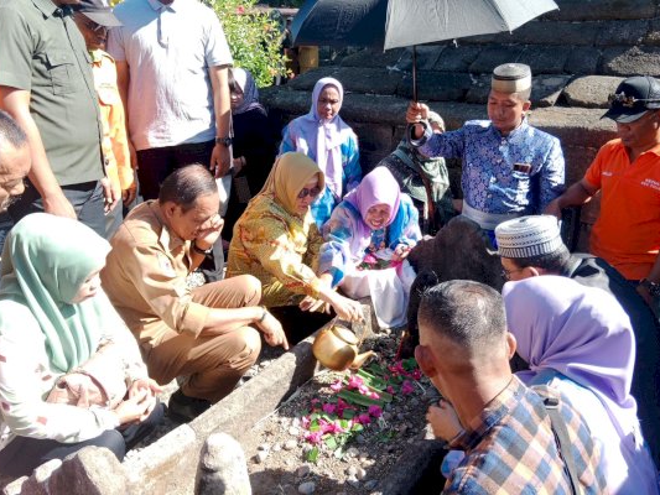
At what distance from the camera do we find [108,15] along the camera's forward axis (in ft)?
11.7

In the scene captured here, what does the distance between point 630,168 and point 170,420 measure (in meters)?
2.81

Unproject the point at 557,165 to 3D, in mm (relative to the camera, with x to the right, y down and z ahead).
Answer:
(1341, -485, 3987)

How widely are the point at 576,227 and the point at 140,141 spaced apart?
2.93 metres

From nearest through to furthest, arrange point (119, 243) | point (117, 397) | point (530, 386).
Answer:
point (530, 386)
point (117, 397)
point (119, 243)

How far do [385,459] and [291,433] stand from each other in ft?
1.60

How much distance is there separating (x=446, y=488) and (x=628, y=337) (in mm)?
1071

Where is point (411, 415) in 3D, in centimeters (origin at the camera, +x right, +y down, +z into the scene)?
(44, 90, 361)

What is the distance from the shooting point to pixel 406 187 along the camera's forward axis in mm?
4795

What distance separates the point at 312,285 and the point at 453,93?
7.70 ft

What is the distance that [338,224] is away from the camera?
14.7 ft

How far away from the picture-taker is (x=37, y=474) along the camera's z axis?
2313 mm

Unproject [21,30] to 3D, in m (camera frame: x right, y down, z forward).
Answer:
(-1.47, -1.03, 3.18)

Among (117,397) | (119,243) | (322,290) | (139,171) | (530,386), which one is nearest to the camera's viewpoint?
(530,386)

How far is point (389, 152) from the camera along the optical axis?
552 cm

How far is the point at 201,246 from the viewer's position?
346 cm

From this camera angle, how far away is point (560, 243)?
2944 mm

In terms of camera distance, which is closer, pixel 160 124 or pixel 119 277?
pixel 119 277

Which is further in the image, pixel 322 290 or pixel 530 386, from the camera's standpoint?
pixel 322 290

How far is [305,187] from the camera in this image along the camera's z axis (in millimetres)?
3988

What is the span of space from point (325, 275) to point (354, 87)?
7.90 feet

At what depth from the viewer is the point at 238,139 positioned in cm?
567

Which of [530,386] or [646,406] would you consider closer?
[530,386]
